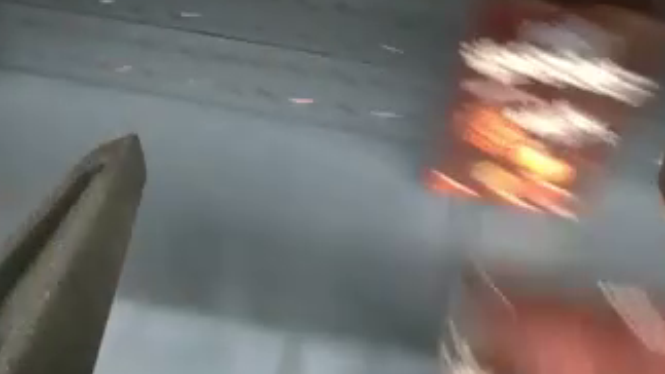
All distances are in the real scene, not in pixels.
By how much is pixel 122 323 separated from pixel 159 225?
68 millimetres

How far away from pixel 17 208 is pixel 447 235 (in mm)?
260

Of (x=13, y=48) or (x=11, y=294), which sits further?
(x=13, y=48)

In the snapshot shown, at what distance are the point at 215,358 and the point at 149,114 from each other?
19.4 centimetres

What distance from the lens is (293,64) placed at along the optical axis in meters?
0.447

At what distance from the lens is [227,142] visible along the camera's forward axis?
17.85 inches

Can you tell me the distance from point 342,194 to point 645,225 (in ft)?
0.639

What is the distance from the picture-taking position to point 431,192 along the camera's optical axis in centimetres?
43.5

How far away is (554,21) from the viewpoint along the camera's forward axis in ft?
1.080

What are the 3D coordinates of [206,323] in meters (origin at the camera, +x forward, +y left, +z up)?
(0.365, 0.067, -0.074)

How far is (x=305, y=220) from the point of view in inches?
16.33

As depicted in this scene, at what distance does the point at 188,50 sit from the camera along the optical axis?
45.5 centimetres

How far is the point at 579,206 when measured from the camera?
425 mm

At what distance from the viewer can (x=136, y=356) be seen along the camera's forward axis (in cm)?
34.9

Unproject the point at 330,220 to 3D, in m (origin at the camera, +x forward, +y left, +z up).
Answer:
(0.416, 0.001, -0.021)

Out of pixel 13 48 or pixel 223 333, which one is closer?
pixel 223 333

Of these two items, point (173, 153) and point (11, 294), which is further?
point (173, 153)

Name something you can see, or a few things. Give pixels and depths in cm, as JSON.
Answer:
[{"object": "brown boxes", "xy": [558, 79], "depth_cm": 35.5}]
